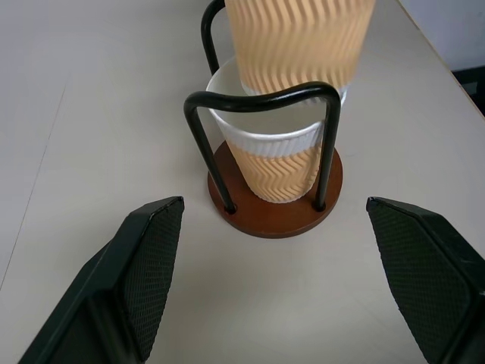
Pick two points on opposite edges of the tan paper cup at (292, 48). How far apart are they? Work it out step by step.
True size ≈ 5.2 cm
Edges: (235, 48), (361, 48)
Apparent size = 361 - 235 = 126 px
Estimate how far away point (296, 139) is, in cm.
14.1
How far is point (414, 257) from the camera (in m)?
0.08
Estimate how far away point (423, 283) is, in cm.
7.2
